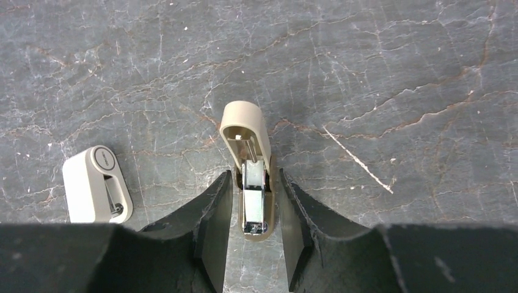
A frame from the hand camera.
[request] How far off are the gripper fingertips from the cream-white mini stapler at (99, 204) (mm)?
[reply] roughly 126 millimetres
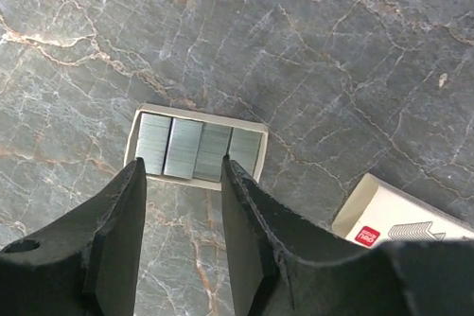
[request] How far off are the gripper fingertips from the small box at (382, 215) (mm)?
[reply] roughly 90 millimetres
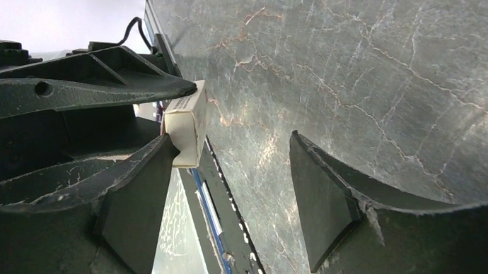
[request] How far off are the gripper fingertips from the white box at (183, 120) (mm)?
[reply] roughly 24 millimetres
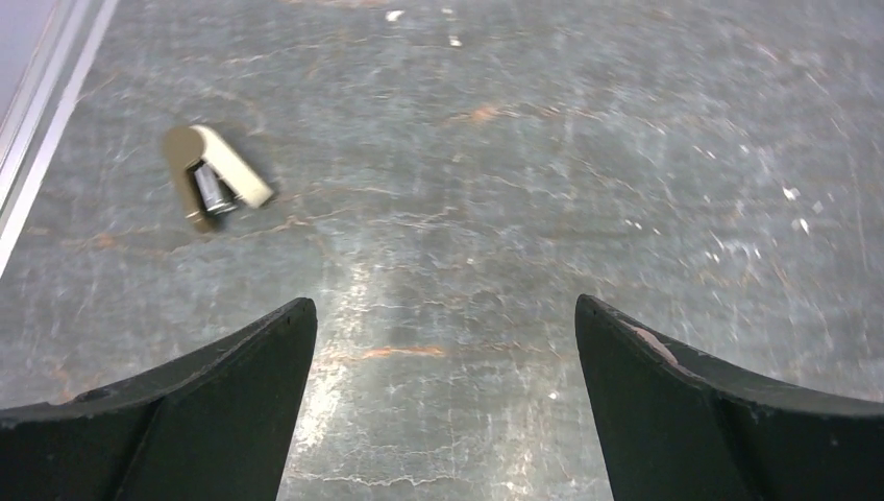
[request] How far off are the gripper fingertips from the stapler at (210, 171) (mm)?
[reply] roughly 213 millimetres
